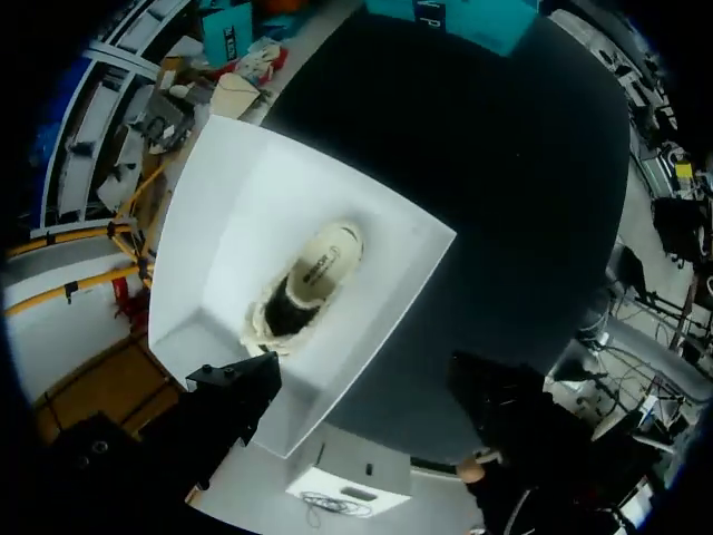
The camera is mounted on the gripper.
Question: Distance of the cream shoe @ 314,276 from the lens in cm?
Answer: Around 32.0 cm.

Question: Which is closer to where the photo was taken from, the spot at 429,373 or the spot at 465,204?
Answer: The spot at 465,204.

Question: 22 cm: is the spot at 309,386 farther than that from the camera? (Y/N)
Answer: Y.

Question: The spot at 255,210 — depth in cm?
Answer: Around 33.5 cm.

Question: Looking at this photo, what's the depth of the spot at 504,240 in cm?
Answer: Around 30.2 cm.

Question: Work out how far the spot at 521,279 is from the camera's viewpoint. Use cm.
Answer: Around 30.8 cm.

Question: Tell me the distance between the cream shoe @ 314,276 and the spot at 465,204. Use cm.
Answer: Around 23.5 cm.

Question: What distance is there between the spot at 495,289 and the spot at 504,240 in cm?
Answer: Around 7.5 cm.

